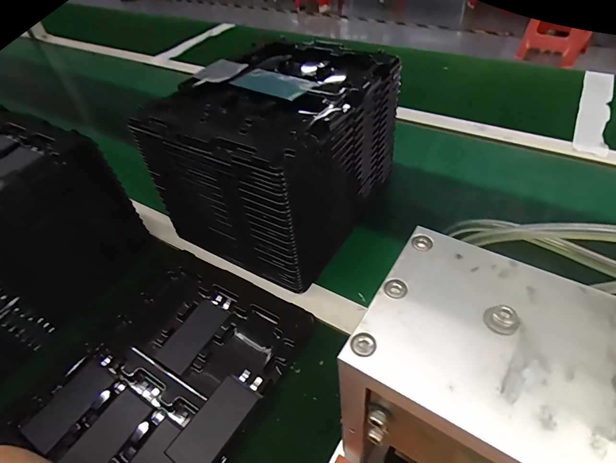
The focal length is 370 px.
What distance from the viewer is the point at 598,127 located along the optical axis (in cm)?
62.6

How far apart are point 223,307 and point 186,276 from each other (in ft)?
0.242

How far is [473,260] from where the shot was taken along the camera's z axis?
16.5cm

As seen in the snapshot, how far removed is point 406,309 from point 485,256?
0.046 meters

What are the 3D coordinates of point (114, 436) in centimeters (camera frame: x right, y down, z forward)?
(-18.3, 19.3, 35.0)

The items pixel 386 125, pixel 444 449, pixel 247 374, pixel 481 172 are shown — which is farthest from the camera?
pixel 481 172

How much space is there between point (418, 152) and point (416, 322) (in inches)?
21.26

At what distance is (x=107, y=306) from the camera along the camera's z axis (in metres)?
0.433

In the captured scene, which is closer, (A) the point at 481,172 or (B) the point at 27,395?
(B) the point at 27,395

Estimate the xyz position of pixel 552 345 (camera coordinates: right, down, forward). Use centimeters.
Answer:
(9.0, 4.2, 13.6)

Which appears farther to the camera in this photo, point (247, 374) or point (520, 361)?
point (247, 374)

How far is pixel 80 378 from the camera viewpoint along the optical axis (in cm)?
39.9

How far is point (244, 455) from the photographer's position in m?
0.335

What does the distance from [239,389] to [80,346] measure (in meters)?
0.194

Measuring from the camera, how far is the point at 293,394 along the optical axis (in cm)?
37.0

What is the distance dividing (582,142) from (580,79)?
24.6 centimetres

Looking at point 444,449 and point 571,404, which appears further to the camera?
point 444,449

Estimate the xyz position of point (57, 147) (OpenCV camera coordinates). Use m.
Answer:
(-0.290, -0.097, 0.428)

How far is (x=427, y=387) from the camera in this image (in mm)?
130

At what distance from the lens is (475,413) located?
12.2 centimetres

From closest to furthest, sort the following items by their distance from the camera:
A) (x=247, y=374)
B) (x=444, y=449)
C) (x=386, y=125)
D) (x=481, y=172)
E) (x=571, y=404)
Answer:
(x=571, y=404) < (x=444, y=449) < (x=247, y=374) < (x=386, y=125) < (x=481, y=172)

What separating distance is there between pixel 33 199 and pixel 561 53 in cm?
278.5

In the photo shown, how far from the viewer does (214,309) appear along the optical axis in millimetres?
435
